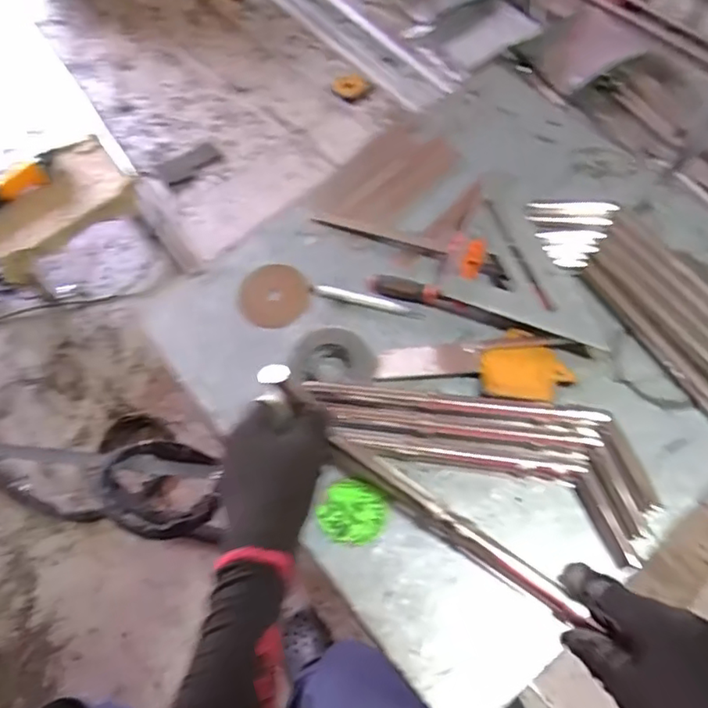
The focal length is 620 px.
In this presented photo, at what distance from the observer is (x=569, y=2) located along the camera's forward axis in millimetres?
2330

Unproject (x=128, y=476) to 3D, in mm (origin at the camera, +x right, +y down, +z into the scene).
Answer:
(-565, 306, 1562)

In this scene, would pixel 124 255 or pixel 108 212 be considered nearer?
pixel 108 212

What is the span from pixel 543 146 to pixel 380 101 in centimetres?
143.5

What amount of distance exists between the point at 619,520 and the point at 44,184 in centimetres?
164.6

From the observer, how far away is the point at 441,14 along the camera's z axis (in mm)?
2299

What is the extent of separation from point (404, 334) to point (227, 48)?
205.5 cm

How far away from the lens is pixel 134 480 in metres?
1.558

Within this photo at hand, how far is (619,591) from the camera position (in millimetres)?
511

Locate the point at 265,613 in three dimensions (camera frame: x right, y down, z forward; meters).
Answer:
(-0.061, 0.179, 0.432)

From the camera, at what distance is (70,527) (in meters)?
1.512

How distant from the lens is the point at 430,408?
64.3 cm

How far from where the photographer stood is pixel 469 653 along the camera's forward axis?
542mm

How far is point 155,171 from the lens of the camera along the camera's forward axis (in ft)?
6.765

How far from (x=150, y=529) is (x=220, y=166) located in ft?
4.457

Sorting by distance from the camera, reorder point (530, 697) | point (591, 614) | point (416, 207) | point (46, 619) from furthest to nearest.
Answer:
point (46, 619) > point (530, 697) > point (416, 207) > point (591, 614)

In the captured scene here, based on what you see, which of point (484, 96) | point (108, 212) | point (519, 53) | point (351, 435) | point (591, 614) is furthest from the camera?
point (519, 53)

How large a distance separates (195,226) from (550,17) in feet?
4.326

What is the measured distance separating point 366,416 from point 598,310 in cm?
28.3

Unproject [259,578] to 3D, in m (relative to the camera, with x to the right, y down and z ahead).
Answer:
(-0.066, 0.158, 0.438)

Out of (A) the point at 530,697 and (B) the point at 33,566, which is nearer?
(A) the point at 530,697

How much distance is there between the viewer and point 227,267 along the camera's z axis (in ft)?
2.457
